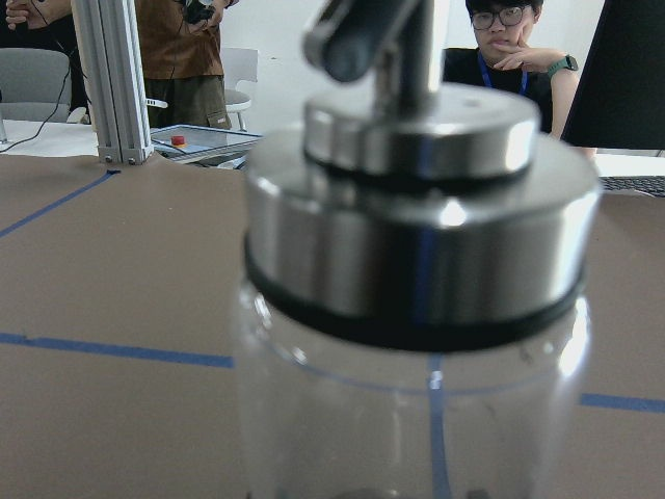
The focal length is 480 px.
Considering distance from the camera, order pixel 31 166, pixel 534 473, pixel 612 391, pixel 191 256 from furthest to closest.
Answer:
pixel 31 166 > pixel 191 256 > pixel 612 391 > pixel 534 473

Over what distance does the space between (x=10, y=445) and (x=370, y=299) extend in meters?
0.21

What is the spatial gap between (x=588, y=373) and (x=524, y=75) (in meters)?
1.22

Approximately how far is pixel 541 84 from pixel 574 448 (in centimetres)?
126.6

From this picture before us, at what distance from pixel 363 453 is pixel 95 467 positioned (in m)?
0.12

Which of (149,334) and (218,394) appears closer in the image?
(218,394)

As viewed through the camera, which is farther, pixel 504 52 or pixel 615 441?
pixel 504 52

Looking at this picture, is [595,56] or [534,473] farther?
[595,56]

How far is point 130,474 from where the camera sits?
220 mm

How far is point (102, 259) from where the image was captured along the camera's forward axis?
413 mm

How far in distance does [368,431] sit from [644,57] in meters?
0.67

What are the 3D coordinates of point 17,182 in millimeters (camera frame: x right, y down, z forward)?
(-386, -80, 585)

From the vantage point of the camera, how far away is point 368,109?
14.47 inches

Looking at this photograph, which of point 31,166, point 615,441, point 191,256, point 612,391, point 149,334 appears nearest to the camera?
point 615,441

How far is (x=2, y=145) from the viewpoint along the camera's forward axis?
1.14m

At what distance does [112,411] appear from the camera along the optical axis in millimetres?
255

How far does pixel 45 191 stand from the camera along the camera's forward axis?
561mm

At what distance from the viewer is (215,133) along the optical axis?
3.851 ft

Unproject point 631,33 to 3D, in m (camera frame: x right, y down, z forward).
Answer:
(0.393, -0.283, 0.632)

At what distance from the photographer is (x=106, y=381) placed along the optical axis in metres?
0.28

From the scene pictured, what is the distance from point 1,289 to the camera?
363 mm

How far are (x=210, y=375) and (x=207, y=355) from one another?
0.069 feet

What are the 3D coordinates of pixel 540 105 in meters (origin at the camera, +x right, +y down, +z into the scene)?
(0.561, -0.386, 1.301)
